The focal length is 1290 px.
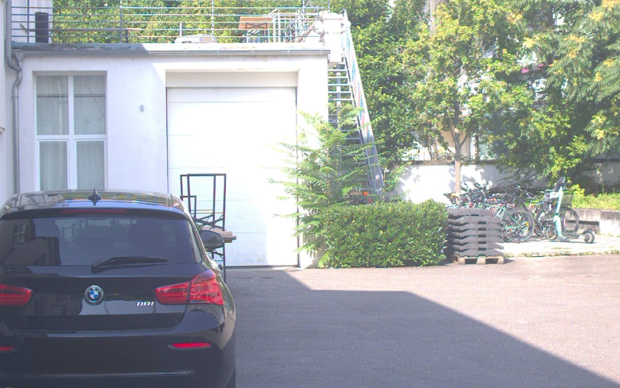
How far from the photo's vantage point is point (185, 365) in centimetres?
749

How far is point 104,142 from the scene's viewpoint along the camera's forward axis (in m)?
23.8

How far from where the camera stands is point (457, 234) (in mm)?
22452

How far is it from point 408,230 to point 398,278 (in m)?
2.39

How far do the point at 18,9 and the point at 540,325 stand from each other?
516 inches

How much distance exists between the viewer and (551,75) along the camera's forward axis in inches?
1339

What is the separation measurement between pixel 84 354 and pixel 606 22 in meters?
24.1

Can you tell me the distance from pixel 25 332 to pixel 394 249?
1480cm

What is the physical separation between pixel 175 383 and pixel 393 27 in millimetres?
28251

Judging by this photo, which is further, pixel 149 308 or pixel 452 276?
pixel 452 276

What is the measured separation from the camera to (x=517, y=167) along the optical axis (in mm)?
35493

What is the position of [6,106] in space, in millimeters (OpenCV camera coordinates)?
(-5013, -1442, 21406)

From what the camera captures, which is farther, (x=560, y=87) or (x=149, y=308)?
(x=560, y=87)

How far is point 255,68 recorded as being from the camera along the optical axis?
77.4ft

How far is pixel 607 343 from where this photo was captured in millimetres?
11793

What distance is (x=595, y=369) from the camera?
10.3 metres

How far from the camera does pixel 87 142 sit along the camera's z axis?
23715mm

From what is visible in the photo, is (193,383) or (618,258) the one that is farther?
(618,258)

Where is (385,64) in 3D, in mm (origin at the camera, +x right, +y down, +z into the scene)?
(2031, -3468, 34954)

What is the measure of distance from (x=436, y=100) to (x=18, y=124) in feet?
36.5

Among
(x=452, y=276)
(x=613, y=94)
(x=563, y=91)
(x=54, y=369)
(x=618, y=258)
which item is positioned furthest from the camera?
(x=563, y=91)

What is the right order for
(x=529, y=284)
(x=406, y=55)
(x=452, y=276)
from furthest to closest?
1. (x=406, y=55)
2. (x=452, y=276)
3. (x=529, y=284)

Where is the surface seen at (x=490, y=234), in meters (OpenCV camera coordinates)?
(3.14, 0.70, 22.49)
